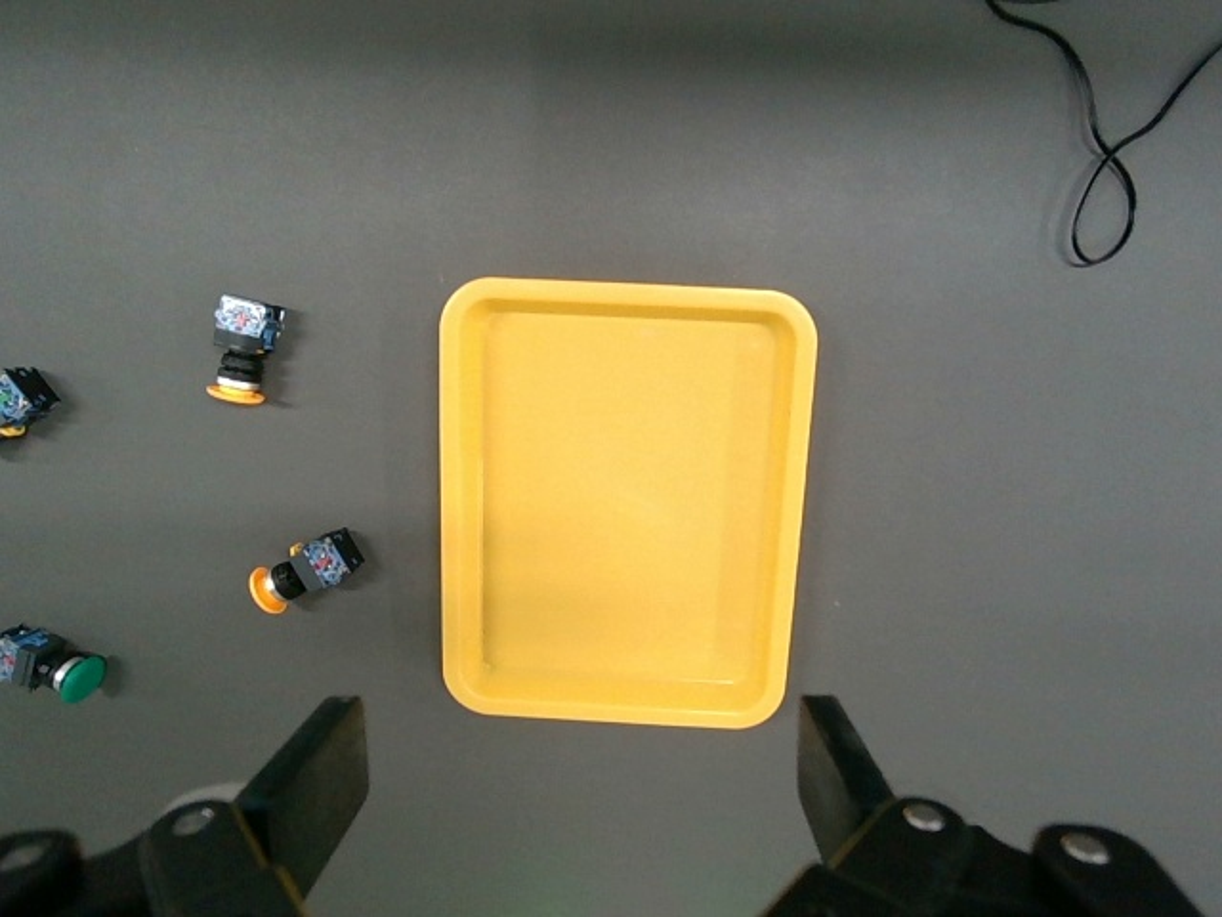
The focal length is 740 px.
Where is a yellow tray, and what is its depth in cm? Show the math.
Location: (625, 421)
Edges: (610, 719), (631, 284)
Size in pixels = sqrt((631 - 610)^2 + (719 - 284)^2) = 436 px
Physical size: about 33.1 cm
Depth = focal length * physical size / size in pixels = 740 * 33.1 / 436 = 56.2 cm
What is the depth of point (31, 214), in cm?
55.2
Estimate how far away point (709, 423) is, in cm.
55.5
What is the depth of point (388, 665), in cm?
61.1
